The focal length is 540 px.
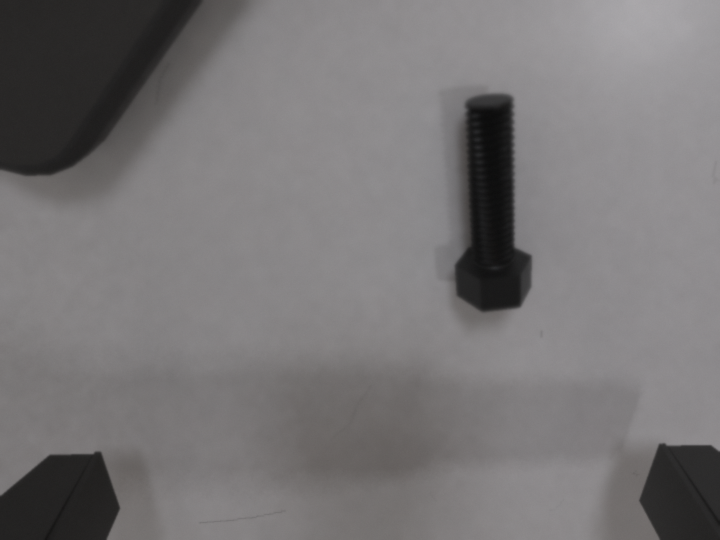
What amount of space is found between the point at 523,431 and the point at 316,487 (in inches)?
1.64

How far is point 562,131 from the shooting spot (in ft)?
0.236

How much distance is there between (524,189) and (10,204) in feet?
0.239

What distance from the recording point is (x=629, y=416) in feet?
0.321

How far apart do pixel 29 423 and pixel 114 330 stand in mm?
29

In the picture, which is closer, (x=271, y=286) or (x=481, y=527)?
(x=271, y=286)

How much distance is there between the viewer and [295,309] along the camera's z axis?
0.086 metres

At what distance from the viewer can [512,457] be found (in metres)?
0.103

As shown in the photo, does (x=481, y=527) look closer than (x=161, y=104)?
No

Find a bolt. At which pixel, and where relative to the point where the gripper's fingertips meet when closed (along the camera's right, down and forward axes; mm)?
(492,211), offset (14, -41, -18)

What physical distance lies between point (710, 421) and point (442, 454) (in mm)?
49

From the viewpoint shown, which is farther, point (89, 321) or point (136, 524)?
point (136, 524)

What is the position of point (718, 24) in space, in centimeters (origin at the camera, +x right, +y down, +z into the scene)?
(4.3, -3.0, 6.5)

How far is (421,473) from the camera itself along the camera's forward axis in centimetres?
10.6

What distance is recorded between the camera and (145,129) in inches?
2.83

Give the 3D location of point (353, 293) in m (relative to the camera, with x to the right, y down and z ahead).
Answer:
(-0.001, 0.004, 0.085)

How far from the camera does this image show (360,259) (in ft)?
0.268

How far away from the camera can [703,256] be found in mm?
81
